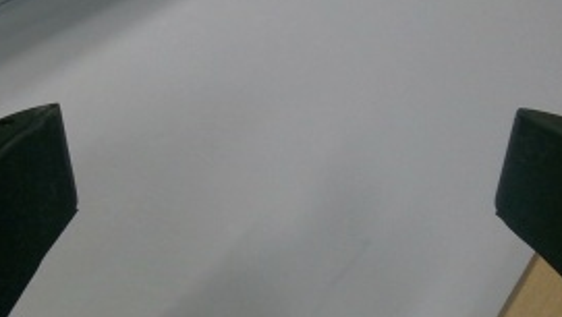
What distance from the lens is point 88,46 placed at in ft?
0.67

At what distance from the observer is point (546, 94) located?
0.21m

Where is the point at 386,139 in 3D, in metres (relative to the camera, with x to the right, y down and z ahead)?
(0.043, -0.008, 0.187)

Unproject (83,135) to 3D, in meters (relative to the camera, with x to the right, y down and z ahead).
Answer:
(-0.079, -0.009, 0.176)

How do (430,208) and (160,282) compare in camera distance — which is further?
(430,208)

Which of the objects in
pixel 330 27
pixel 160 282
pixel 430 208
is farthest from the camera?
pixel 330 27

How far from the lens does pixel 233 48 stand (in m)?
0.21

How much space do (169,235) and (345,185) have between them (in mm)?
68

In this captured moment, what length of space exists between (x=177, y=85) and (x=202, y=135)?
0.098ft

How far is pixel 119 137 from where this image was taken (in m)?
0.18

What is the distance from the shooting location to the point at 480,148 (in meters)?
0.19

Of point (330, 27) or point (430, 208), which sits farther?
point (330, 27)

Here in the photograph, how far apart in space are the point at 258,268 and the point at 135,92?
9.4 centimetres

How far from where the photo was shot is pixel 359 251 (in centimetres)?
15.9

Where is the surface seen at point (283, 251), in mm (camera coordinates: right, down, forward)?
(0, 32, 156)

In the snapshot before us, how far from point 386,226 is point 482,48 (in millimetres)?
116

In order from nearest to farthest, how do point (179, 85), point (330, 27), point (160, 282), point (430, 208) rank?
point (160, 282) < point (430, 208) < point (179, 85) < point (330, 27)

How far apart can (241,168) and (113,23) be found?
10.5 cm

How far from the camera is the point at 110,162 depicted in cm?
17.0

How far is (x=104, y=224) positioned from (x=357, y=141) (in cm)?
10.2

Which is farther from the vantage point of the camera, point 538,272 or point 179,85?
point 179,85

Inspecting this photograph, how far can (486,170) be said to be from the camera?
183mm

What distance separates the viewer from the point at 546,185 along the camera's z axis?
85mm
